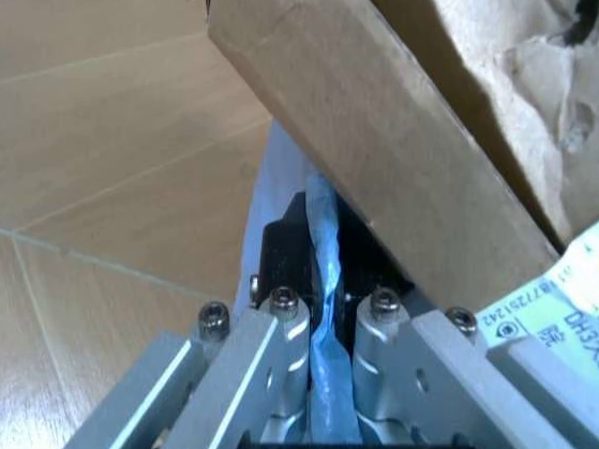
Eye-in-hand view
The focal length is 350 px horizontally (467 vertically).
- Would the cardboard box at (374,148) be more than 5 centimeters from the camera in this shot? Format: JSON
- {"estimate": true}
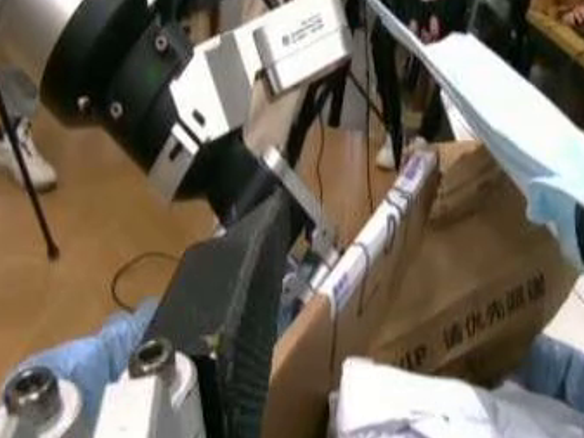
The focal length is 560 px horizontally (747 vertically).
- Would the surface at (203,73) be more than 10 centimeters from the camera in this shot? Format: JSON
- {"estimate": true}
